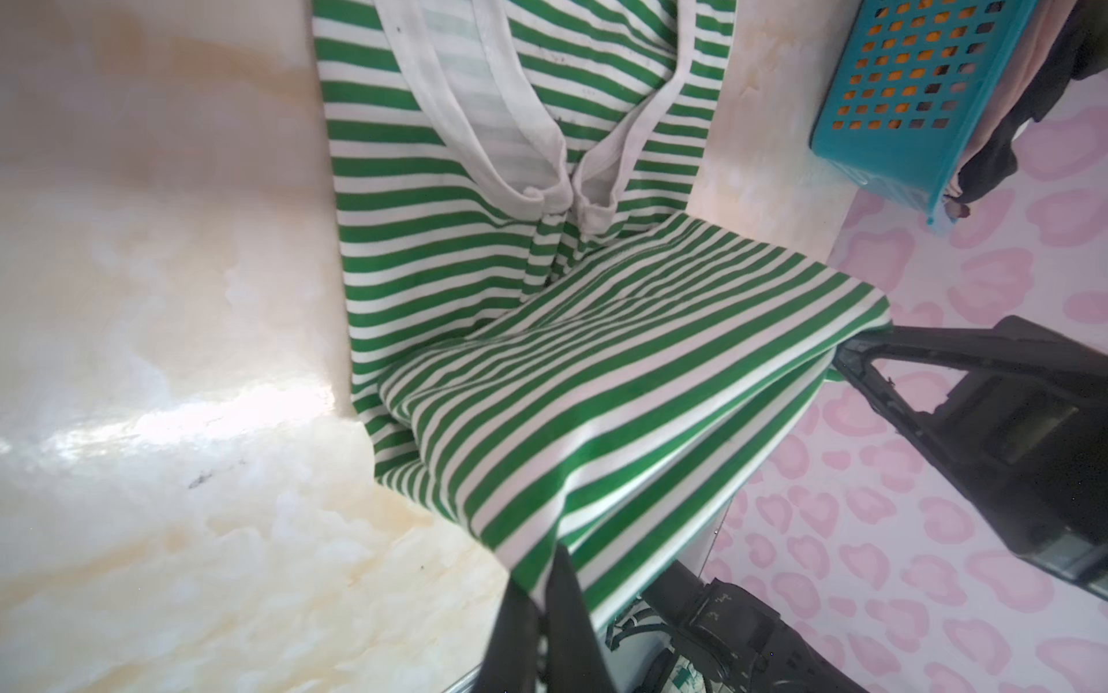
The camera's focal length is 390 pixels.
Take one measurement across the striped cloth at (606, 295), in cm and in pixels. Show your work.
Real size: about 18.7 cm
Edge pixels: (349, 323), (835, 272)
Size in pixels = sqrt((835 - 349)^2 + (323 - 272)^2) = 489 px
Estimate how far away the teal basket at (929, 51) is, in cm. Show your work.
Real size: about 10.7 cm
Edge pixels: (844, 53), (982, 111)
Size in pixels = sqrt((982 - 844)^2 + (111 - 53)^2) = 150 px
Distance from the camera = focal length * real size / size in pixels = 390 * 10.7 / 150 = 27.8 cm
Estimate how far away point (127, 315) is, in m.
0.10
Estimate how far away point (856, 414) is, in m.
0.57
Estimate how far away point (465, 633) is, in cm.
27.7
